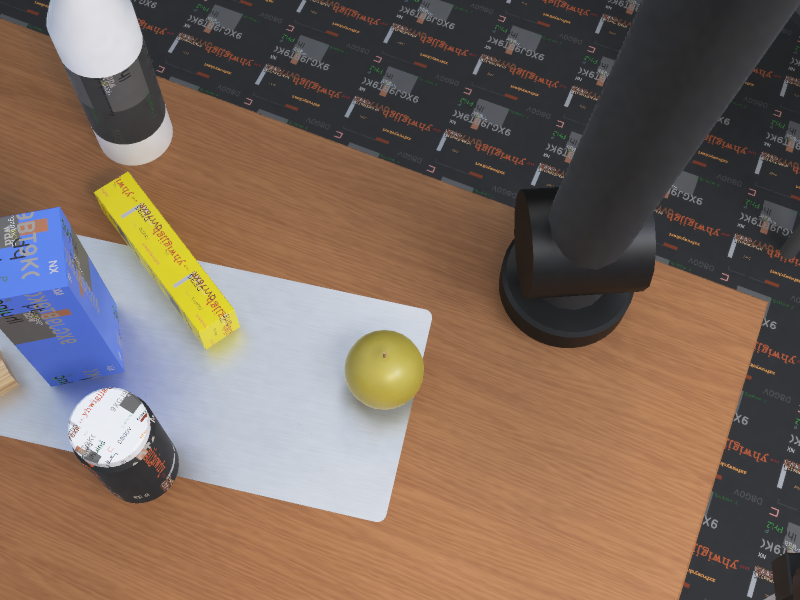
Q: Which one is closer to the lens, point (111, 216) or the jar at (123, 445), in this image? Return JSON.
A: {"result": "jar at (123, 445)"}
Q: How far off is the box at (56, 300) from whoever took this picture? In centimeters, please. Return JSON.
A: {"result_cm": 82.2}
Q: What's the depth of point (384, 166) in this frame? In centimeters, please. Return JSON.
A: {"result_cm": 107.7}
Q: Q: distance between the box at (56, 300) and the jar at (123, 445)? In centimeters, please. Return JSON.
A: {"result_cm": 12.5}
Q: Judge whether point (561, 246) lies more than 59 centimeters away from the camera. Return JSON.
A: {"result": true}
